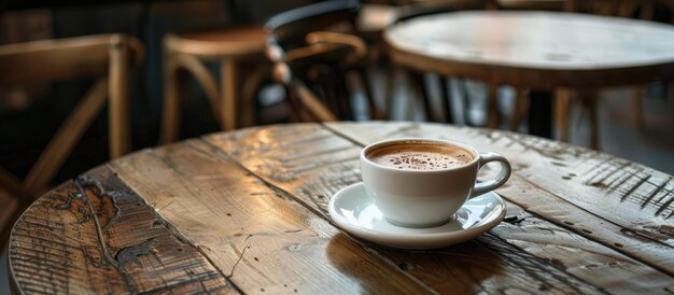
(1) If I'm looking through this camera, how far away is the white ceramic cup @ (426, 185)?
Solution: 36.5 inches.
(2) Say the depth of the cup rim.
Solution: 40.2 inches.
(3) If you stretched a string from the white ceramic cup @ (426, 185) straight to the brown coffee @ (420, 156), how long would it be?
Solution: 2.7 inches.
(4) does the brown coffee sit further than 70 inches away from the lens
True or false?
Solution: False.
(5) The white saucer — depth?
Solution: 36.7 inches.
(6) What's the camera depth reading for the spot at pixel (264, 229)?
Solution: 39.4 inches.
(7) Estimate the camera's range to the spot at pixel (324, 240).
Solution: 38.4 inches.
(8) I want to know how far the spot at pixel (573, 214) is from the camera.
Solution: 40.2 inches.
